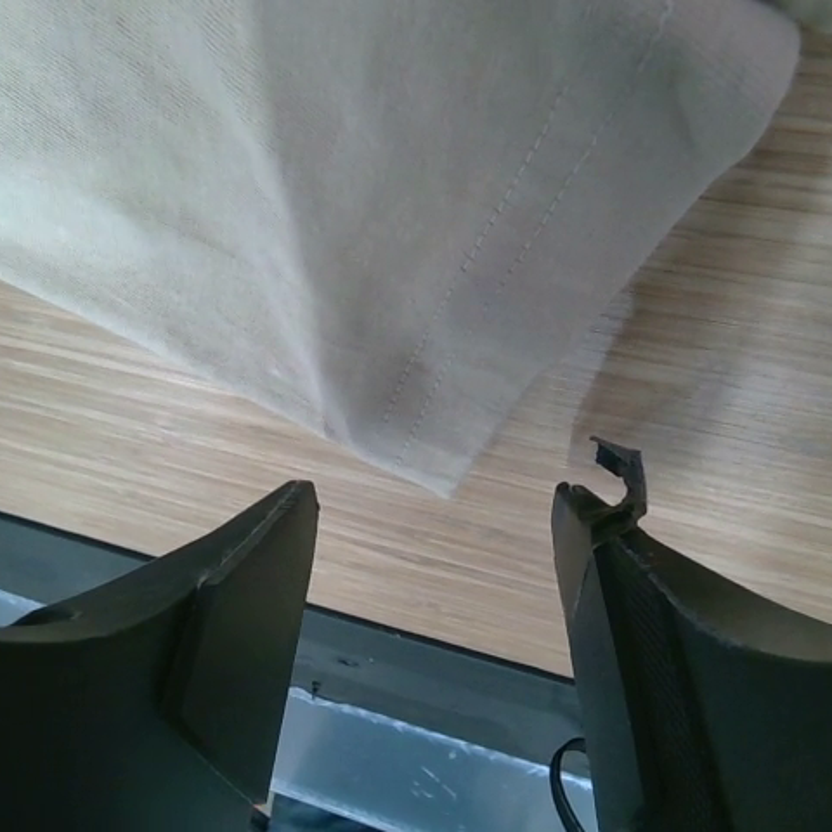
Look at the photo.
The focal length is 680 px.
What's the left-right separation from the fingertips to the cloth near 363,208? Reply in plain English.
The lateral shift required before the jaws line up with the cloth near 363,208 is 0.5 in to the left.
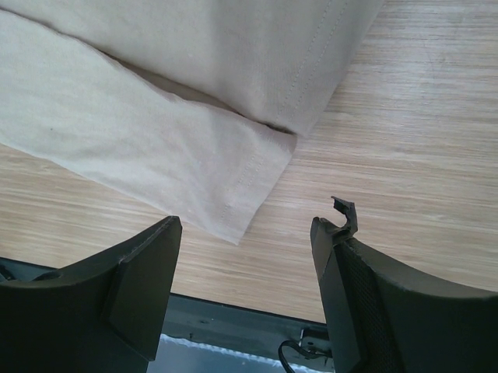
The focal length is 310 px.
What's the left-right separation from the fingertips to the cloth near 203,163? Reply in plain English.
The lateral shift required before the jaws line up with the cloth near 203,163 is 1.2 in to the left.
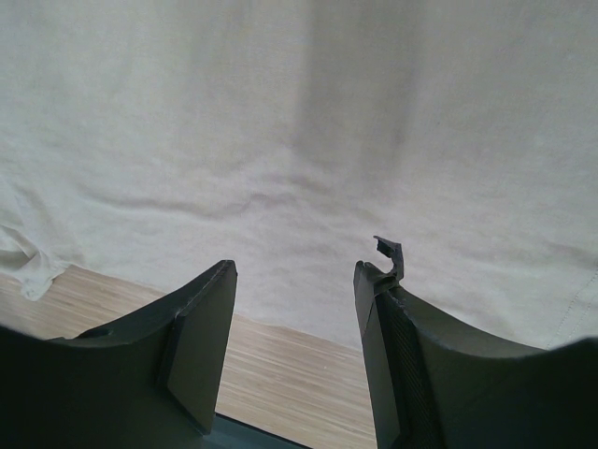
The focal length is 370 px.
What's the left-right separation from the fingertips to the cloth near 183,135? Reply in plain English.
The lateral shift required before the jaws line up with the cloth near 183,135 is 2.7 in to the left.
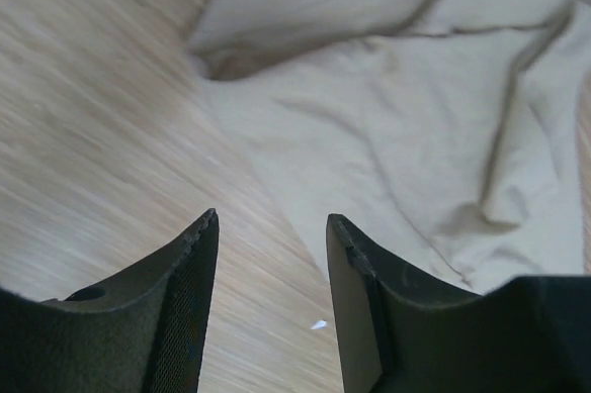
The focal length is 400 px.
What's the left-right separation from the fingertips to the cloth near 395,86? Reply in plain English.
The lateral shift required before the jaws line up with the cloth near 395,86 is 2.9 in to the right.
